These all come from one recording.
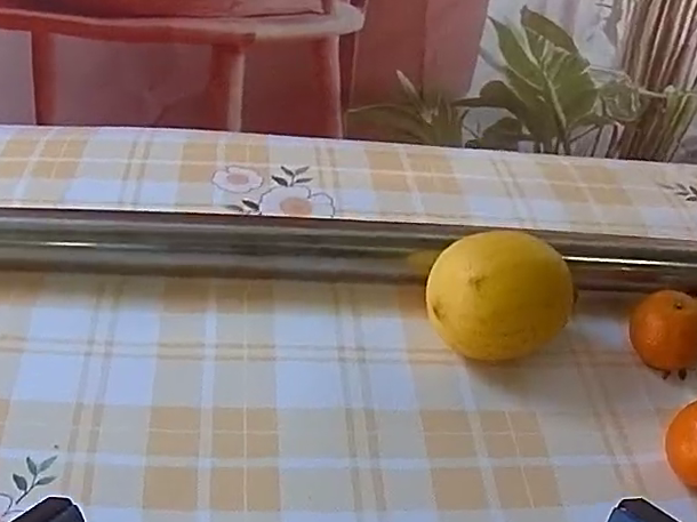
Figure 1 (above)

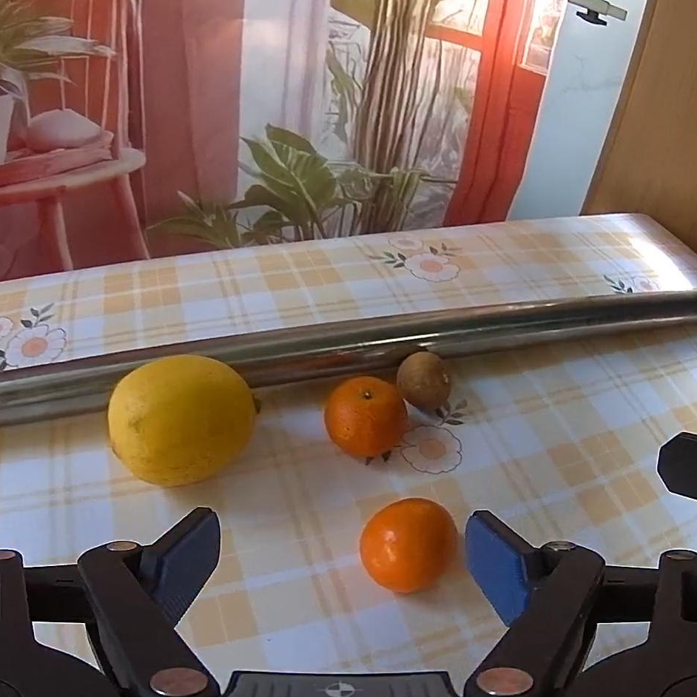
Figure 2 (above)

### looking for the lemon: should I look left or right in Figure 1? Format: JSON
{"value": "right"}

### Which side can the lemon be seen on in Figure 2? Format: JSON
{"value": "left"}

